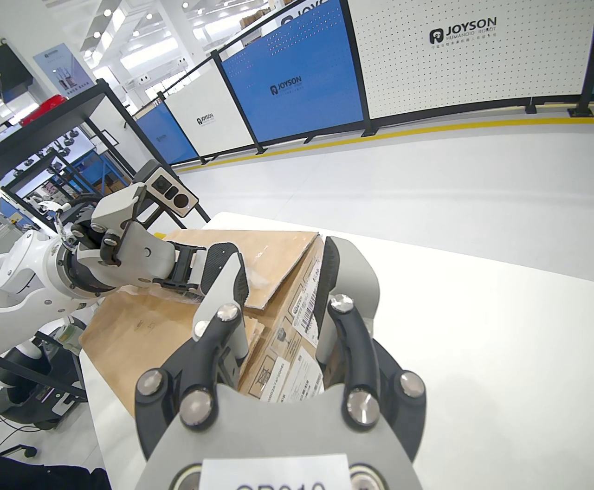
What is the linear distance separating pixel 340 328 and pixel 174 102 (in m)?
3.748

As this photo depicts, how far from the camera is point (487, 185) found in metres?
1.114

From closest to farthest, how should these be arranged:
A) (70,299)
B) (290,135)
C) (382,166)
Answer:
(70,299) < (382,166) < (290,135)

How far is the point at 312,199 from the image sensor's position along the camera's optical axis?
166.8 cm

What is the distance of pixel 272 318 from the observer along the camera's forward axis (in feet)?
0.660

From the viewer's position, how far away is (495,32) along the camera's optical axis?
116.9 centimetres

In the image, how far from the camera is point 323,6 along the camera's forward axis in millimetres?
1539

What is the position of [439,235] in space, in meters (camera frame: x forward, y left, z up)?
(1.046, -0.729, 0.058)

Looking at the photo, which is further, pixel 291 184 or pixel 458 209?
pixel 291 184

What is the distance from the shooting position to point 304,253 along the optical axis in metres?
0.237

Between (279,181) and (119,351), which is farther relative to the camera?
(279,181)

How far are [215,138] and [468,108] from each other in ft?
9.305

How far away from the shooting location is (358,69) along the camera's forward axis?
68.73 inches

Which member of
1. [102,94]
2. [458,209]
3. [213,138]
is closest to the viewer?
[102,94]

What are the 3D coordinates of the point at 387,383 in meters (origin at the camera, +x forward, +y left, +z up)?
(0.069, -0.031, -0.042)

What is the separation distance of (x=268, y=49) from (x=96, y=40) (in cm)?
384.3

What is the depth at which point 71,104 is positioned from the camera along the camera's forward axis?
58.5cm

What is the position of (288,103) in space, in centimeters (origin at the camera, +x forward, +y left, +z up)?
(224.3, -1.2, 147.8)

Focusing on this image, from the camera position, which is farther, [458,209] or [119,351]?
[458,209]

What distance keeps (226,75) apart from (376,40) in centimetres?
153.8

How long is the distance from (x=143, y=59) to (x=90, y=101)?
4.780 m

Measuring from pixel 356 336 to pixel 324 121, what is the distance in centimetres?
253.4

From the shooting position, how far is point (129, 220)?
0.492 feet
